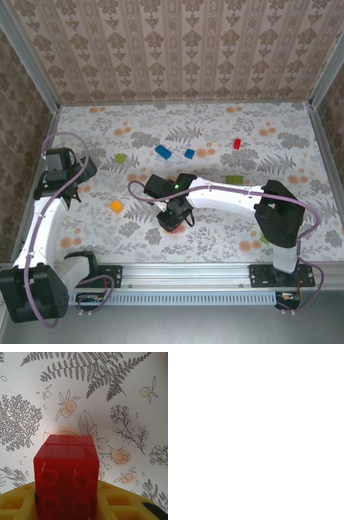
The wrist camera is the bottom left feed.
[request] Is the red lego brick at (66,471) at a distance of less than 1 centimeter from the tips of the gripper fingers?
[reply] No.
